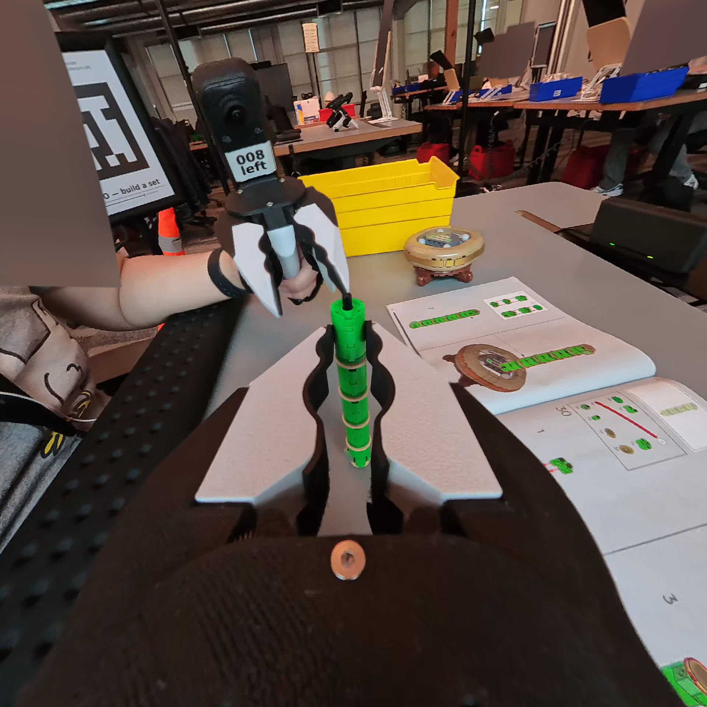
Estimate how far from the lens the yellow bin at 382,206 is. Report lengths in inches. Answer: 18.0 in.
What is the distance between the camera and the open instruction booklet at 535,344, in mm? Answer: 283 mm.
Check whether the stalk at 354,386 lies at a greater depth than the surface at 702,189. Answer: No.
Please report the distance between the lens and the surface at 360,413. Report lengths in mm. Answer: 177 mm.
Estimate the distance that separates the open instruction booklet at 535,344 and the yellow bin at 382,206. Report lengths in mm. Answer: 306 mm.
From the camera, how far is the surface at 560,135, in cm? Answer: 242.8 cm.
